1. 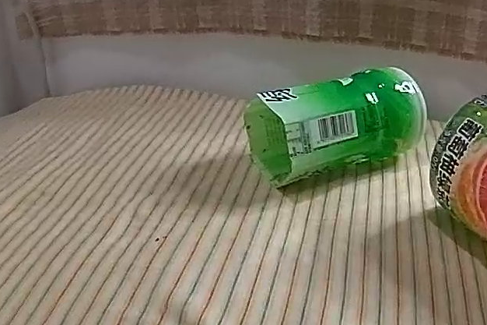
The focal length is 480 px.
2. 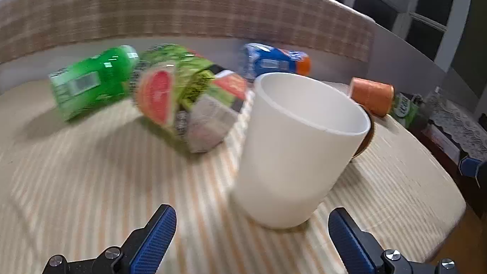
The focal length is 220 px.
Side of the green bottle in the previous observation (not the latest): right.
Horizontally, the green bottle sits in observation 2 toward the left.
